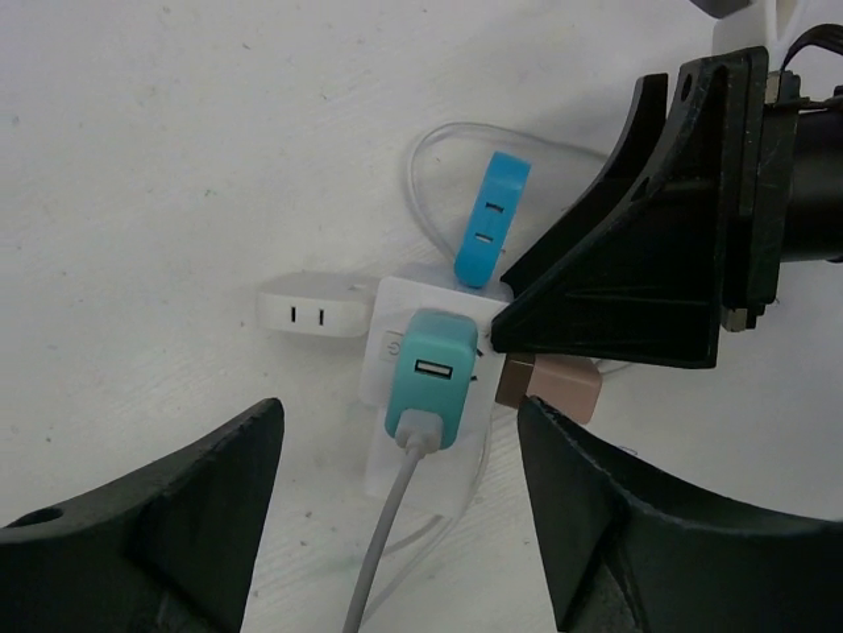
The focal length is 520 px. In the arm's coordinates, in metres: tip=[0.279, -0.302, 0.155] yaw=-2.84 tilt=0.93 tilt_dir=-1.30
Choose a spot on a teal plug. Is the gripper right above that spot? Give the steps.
Teal plug: pixel (432, 376)
Going straight down, the gripper lands at: (401, 400)
Error right in the picture ≈ 0.011 m
Error up in the picture ≈ 0.008 m
Picture right, in the arm's axes = (cos(yaw), sin(yaw)) = (cos(-2.84), sin(-2.84)) = (-0.955, -0.297)
Picture up, in the arm's axes = (-sin(yaw), cos(yaw)) = (0.297, -0.955)
Move = error right × picture right + error up × picture up = 0.011 × (-0.955, -0.297) + 0.008 × (0.297, -0.955) = (-0.008, -0.011) m
Target = tip + move = (0.279, -0.302) + (-0.008, -0.011) = (0.271, -0.313) m
Distance to move = √((-0.008)² + (-0.011)²) = 0.014 m
Lined up (within 0.02 m)? 0.014 < 0.02, so yes
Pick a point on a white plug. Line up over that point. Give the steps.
White plug: pixel (312, 305)
Going straight down, the gripper lands at: (401, 400)
Error right in the picture ≈ -0.037 m
Error up in the picture ≈ 0.038 m
Picture right, in the arm's axes = (cos(yaw), sin(yaw)) = (cos(-2.84), sin(-2.84)) = (-0.955, -0.297)
Picture up, in the arm's axes = (-sin(yaw), cos(yaw)) = (0.297, -0.955)
Move = error right × picture right + error up × picture up = -0.037 × (-0.955, -0.297) + 0.038 × (0.297, -0.955) = (0.047, -0.025) m
Target = tip + move = (0.279, -0.302) + (0.047, -0.025) = (0.326, -0.327) m
Distance to move = √(0.047² + (-0.025)²) = 0.053 m
Lined up already (within 0.02 m)? 0.053 ≥ 0.02, so no
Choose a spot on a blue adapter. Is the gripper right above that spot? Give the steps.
Blue adapter: pixel (490, 218)
Going straight down, the gripper lands at: (401, 400)
Error right in the picture ≈ 0.035 m
Error up in the picture ≈ 0.070 m
Picture right, in the arm's axes = (cos(yaw), sin(yaw)) = (cos(-2.84), sin(-2.84)) = (-0.955, -0.297)
Picture up, in the arm's axes = (-sin(yaw), cos(yaw)) = (0.297, -0.955)
Move = error right × picture right + error up × picture up = 0.035 × (-0.955, -0.297) + 0.070 × (0.297, -0.955) = (-0.013, -0.077) m
Target = tip + move = (0.279, -0.302) + (-0.013, -0.077) = (0.266, -0.379) m
Distance to move = √((-0.013)² + (-0.077)²) = 0.078 m
Lined up (within 0.02 m)? 0.078 ≥ 0.02, so no
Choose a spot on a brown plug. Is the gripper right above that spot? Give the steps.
Brown plug: pixel (552, 388)
Going straight down, the gripper lands at: (401, 400)
Error right in the picture ≈ 0.068 m
Error up in the picture ≈ 0.002 m
Picture right, in the arm's axes = (cos(yaw), sin(yaw)) = (cos(-2.84), sin(-2.84)) = (-0.955, -0.297)
Picture up, in the arm's axes = (-sin(yaw), cos(yaw)) = (0.297, -0.955)
Move = error right × picture right + error up × picture up = 0.068 × (-0.955, -0.297) + 0.002 × (0.297, -0.955) = (-0.064, -0.022) m
Target = tip + move = (0.279, -0.302) + (-0.064, -0.022) = (0.215, -0.324) m
Distance to move = √((-0.064)² + (-0.022)²) = 0.068 m
Lined up (within 0.02 m)? 0.068 ≥ 0.02, so no
